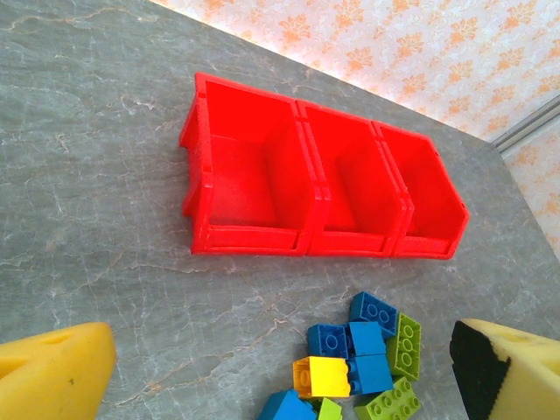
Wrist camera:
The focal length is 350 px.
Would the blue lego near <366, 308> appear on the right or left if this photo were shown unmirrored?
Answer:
right
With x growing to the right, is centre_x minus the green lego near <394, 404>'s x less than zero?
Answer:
yes
